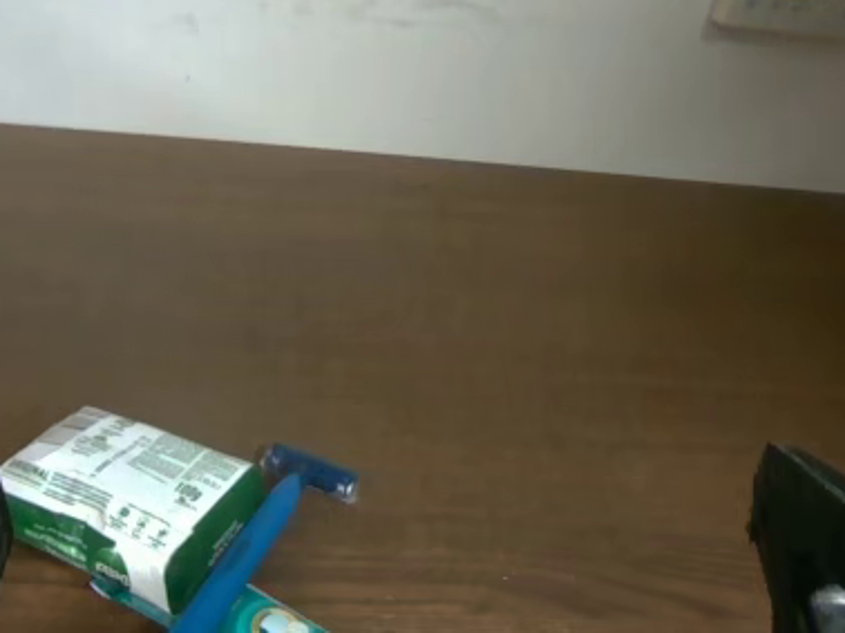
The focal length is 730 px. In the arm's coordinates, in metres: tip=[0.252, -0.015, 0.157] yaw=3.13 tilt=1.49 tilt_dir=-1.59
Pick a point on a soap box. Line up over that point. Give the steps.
Soap box: at (133, 502)
Where the gripper would land: below the image
Gap right in the image ≈ -0.062 m
Gap up in the image ≈ 0.105 m
Image right, in the arm's axes = (cos(yaw), sin(yaw)) = (cos(3.13), sin(3.13)) = (-1.000, 0.012)
Image up, in the arm's axes = (-sin(yaw), cos(yaw)) = (-0.012, -1.000)
Move = gap right · image right + gap up · image up = -0.062 · (-1.000, 0.012) + 0.105 · (-0.012, -1.000) = (0.061, -0.106) m
Goal = tip + move = (0.252, -0.015) + (0.061, -0.106) = (0.313, -0.121) m
Distance to move = √(0.061² + (-0.106)²) = 0.122 m
Lined up before the move (within 0.02 m)? 0.122 ≥ 0.02, so no
